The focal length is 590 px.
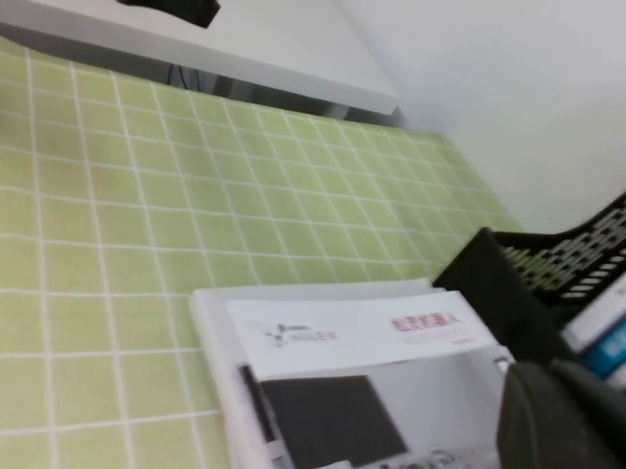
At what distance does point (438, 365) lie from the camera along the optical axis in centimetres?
39.2

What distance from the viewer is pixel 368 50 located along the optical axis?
97.3 cm

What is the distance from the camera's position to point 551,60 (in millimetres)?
713

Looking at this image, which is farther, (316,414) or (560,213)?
(560,213)

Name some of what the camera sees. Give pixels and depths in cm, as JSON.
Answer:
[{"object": "white shelf", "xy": [197, 50], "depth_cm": 67.5}, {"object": "holder", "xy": [490, 284], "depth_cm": 46.8}]

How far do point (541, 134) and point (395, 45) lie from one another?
0.30 meters

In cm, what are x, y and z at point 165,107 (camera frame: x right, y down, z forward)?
(-13.3, -12.8, 56.5)

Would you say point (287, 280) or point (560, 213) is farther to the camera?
point (560, 213)

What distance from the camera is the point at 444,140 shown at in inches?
32.41

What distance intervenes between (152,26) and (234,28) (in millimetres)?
137

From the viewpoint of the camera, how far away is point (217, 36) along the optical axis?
71.9cm

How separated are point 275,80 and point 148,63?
15.6 cm

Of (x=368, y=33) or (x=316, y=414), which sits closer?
(x=316, y=414)

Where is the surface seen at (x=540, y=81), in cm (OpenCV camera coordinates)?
(28.7, -19.6, 72.8)

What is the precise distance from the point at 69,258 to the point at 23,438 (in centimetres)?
12.7

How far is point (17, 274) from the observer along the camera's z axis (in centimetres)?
37.2

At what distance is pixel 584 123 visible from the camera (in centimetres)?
68.6

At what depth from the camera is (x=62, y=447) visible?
1.031ft
